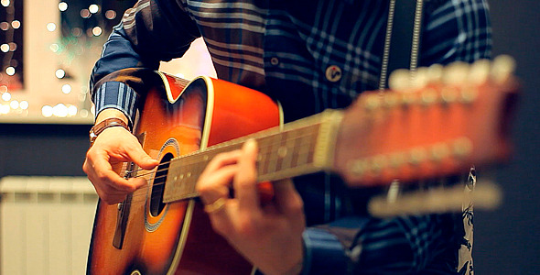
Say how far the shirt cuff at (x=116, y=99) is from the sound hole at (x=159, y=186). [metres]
About 0.303 m.
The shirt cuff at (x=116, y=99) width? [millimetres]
About 85 mm.
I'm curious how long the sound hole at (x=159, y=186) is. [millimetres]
About 104 mm.
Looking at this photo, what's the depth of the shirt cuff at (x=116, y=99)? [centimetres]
About 162.2 cm.
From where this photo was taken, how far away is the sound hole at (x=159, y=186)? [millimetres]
About 1386 mm.
